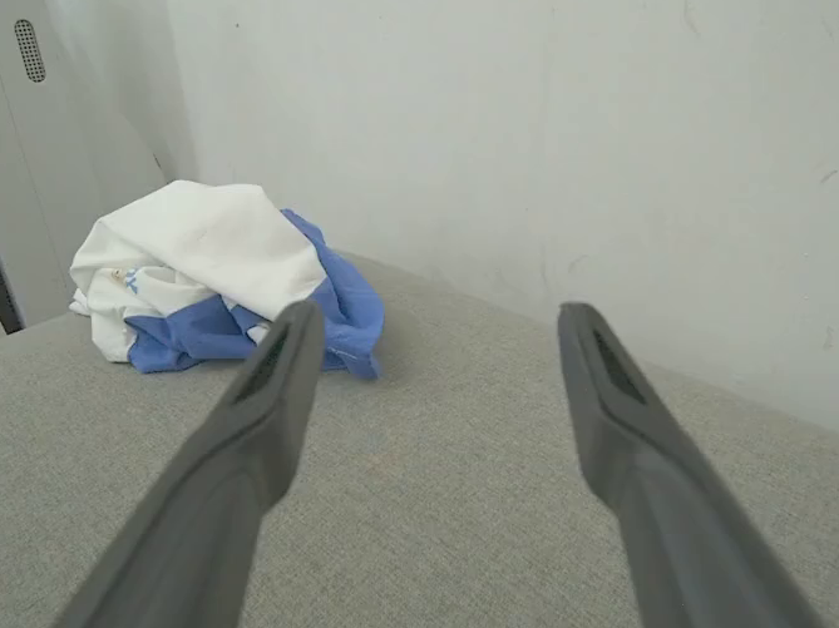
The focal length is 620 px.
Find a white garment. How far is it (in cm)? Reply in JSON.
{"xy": [200, 241], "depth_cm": 42.9}
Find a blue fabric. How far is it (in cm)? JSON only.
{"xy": [182, 339], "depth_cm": 39.8}
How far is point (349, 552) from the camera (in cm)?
27.0
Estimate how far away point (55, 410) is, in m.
0.38
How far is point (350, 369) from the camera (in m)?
0.39
